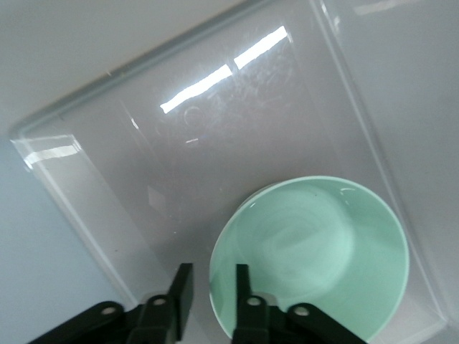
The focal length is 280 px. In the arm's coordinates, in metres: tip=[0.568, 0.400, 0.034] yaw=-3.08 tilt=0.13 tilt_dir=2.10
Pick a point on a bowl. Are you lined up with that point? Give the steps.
Bowl: pixel (315, 251)
Going straight down, the gripper lands at: (214, 280)
Gap right in the picture: about 0.074 m
Gap up in the picture: about -0.004 m
Picture right, in the arm's axes = (cos(yaw), sin(yaw)) = (cos(-3.08), sin(-3.08)) = (-0.998, -0.062)
Picture up, in the arm's axes = (-sin(yaw), cos(yaw)) = (0.062, -0.998)
Move = gap right * picture right + gap up * picture up = 0.074 * (-0.998, -0.062) + (-0.004) * (0.062, -0.998) = (-0.074, -0.001) m
New position = tip + move = (0.568, 0.400) + (-0.074, -0.001) = (0.494, 0.399) m
Length of the move = sqrt((-0.074)^2 + (-0.001)^2) = 0.074 m
Lined up (within 0.02 m)? 0.074 >= 0.02, so no
